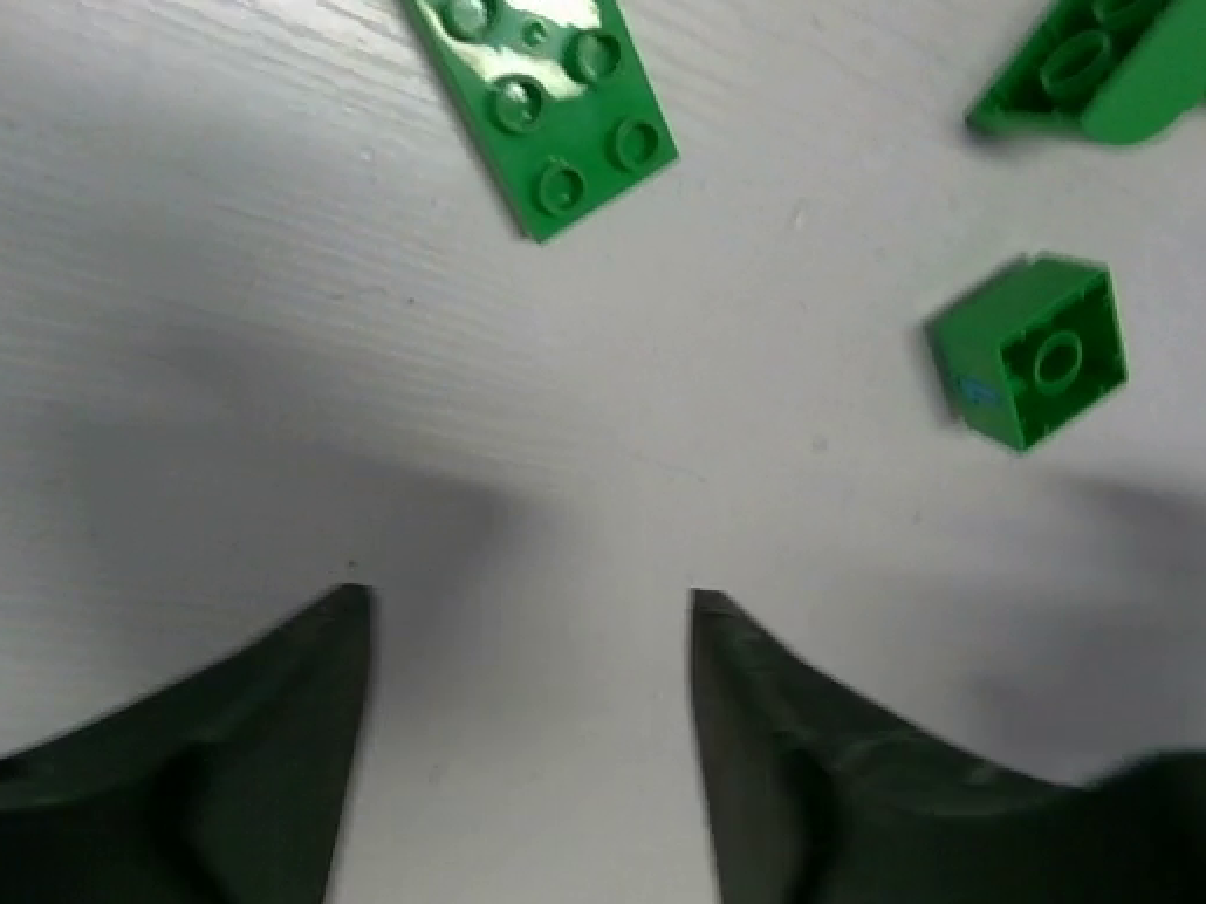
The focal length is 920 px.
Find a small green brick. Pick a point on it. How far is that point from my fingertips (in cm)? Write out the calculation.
Where the fingertips would meet: at (527, 609), depth ≈ 14.9 cm
Small green brick: at (1029, 350), depth ≈ 20.4 cm
Ahead = object depth - fingertip depth = 20.4 - 14.9 = 5.5 cm
Right of the fingertips ≈ 11.0 cm
Down from the fingertips ≈ -5.1 cm
Straight-line distance = √(ahead² + right² + down²) = √(5.5² + 11.0² + (-5.1)²) = 13.3 cm
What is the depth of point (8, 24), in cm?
13.8
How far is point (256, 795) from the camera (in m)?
0.09
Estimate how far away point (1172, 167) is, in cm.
22.0
